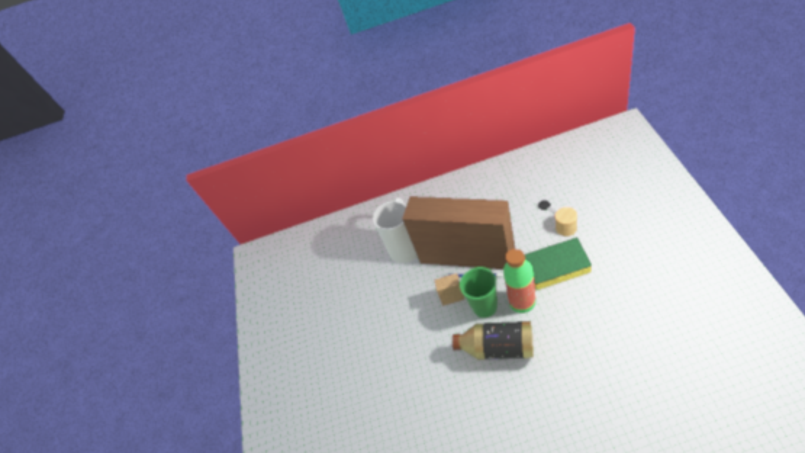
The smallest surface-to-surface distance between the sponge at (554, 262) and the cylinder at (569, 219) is 2.3 cm.
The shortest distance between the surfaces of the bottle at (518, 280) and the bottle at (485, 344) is 3.7 cm.
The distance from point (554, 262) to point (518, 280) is 13.5 cm.
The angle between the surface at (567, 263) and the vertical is 89 degrees.
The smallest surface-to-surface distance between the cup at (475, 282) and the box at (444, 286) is 1.4 cm.
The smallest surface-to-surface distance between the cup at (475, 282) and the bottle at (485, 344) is 2.6 cm.
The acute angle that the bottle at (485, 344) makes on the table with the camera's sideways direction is 6 degrees.
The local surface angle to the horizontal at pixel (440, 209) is 0 degrees.
